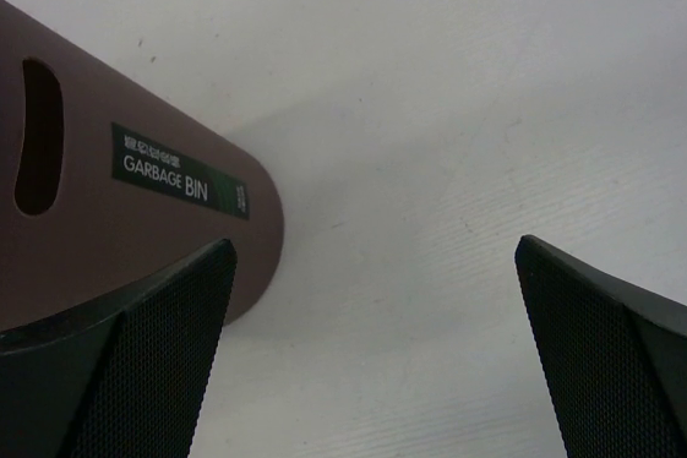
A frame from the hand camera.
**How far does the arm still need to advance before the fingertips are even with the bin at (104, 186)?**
~4.4cm

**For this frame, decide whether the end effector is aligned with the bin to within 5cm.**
no

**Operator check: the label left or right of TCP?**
left

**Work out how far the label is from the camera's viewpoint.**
~22.6cm

